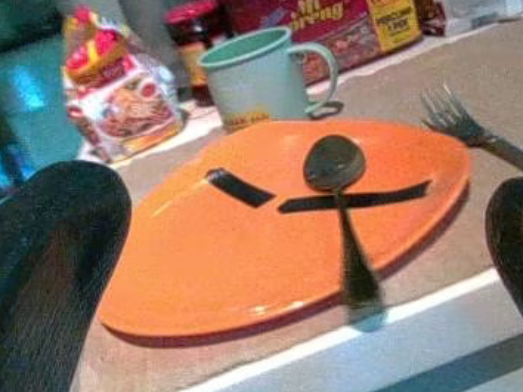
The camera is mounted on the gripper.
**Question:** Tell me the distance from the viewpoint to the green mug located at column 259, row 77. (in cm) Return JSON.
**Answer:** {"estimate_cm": 47.7}

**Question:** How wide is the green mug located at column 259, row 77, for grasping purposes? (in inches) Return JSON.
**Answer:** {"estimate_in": 4.4}

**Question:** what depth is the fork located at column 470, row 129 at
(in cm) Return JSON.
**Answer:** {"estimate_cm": 40.4}

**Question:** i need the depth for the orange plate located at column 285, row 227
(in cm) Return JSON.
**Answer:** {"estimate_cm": 37.4}

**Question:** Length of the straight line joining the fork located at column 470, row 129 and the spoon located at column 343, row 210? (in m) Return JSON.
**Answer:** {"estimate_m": 0.116}

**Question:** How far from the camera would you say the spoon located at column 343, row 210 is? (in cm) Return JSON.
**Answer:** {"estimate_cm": 35.4}

